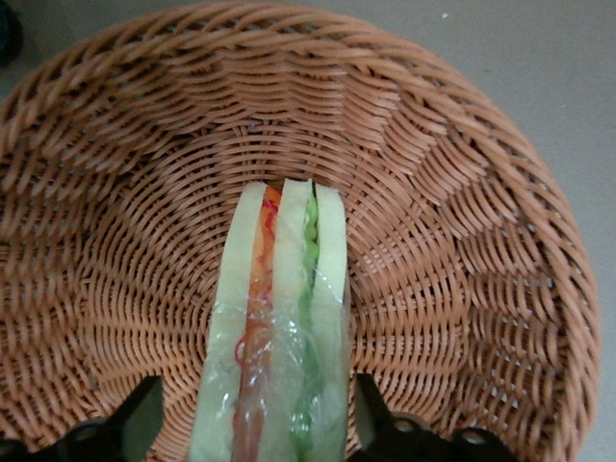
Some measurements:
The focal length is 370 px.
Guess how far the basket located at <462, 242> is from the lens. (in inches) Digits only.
7.3

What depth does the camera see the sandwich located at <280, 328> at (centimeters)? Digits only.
14.7

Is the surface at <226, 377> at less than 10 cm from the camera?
no

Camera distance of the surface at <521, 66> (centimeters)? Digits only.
18.2

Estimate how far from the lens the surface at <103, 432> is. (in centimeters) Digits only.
10.4

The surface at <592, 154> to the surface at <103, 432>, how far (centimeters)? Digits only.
23.6

